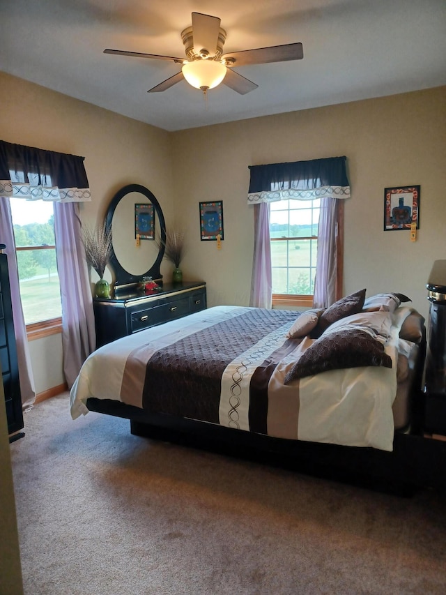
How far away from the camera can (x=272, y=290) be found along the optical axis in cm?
494

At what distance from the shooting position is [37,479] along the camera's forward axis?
2447 millimetres

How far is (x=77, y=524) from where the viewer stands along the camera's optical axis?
6.73ft

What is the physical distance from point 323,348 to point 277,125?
340cm

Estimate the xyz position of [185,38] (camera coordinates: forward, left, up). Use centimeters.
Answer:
(271, 26, 178)

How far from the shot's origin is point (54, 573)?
5.74ft

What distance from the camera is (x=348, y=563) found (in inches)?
69.1

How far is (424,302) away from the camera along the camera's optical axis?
415cm

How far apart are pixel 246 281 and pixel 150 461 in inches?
113

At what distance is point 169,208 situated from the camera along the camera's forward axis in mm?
5293

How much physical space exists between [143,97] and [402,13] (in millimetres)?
2401

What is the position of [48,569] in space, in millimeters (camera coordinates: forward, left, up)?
(1771, 784, -1220)

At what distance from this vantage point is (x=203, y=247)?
525 centimetres

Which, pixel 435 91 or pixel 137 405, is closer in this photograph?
pixel 137 405

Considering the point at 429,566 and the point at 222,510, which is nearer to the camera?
the point at 429,566

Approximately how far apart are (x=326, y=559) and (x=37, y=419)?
2522 mm

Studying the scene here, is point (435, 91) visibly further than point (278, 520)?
Yes

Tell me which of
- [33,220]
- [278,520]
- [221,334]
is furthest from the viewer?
[33,220]

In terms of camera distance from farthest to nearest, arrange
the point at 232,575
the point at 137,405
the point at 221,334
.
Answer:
1. the point at 221,334
2. the point at 137,405
3. the point at 232,575

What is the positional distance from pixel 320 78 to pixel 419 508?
136 inches

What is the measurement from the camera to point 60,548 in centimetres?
189

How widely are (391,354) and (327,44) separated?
2.36m

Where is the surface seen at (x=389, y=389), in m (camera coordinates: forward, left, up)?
(1.92, -0.81, -0.45)
